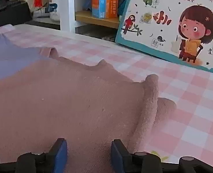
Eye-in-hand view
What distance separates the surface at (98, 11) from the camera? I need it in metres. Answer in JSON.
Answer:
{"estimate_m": 0.508}
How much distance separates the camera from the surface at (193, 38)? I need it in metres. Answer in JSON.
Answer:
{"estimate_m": 0.358}
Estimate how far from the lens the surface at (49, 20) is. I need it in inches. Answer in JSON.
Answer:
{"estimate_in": 27.1}
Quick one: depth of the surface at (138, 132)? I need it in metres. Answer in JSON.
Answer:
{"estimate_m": 0.166}
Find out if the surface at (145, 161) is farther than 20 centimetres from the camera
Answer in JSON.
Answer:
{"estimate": false}
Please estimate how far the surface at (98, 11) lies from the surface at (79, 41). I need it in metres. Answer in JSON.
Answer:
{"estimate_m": 0.095}
